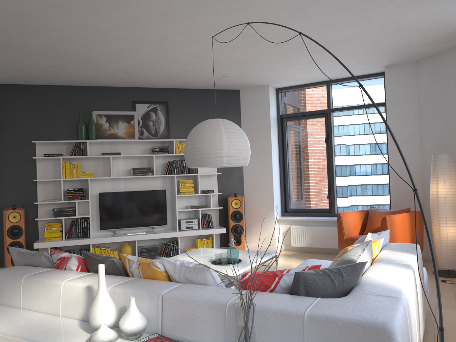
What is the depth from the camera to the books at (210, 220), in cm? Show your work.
Opposite edges: (209, 213), (211, 227)
Physical size across the line of sight ≈ 24.9 cm
Apparent size = √((211 − 209)² + (227 − 213)²) = 14 px
Focal length ≈ 390 px
Depth = focal length × physical size ÷ apparent size = 390 × 24.9 ÷ 14 = 693.6 cm
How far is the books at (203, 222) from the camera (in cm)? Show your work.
Opposite edges: (203, 213), (204, 228)
Physical size across the line of sight ≈ 25.7 cm
Apparent size = √((204 − 203)² + (228 − 213)²) = 15 px
Depth = focal length × physical size ÷ apparent size = 390 × 25.7 ÷ 15 = 668.2 cm
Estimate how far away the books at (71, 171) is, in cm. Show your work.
Opposite edges: (71, 162), (71, 178)
Physical size across the line of sight ≈ 25.1 cm
Apparent size = 178 − 162 = 16 px
Depth = focal length × physical size ÷ apparent size = 390 × 25.1 ÷ 16 = 611.8 cm
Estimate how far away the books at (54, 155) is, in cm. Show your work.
Opposite edges: (43, 155), (64, 155)
Physical size across the line of sight ≈ 33.1 cm
Apparent size = 64 − 43 = 21 px
Depth = focal length × physical size ÷ apparent size = 390 × 33.1 ÷ 21 = 614.7 cm
